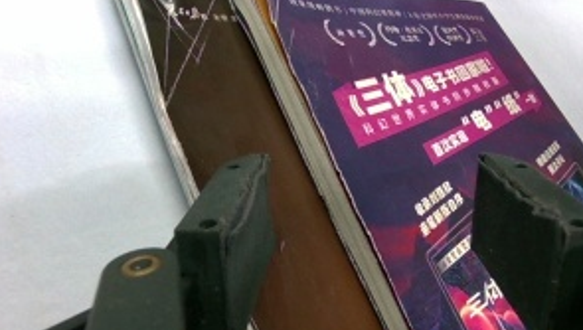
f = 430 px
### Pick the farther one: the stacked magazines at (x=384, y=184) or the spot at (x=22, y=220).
stacked magazines at (x=384, y=184)

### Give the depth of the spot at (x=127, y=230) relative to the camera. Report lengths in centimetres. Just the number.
12.5

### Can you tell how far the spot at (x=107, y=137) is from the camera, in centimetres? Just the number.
13.6

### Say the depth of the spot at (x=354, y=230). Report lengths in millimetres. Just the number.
139

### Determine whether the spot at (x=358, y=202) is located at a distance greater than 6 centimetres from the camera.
yep

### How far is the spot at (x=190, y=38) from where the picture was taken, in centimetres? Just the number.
15.7

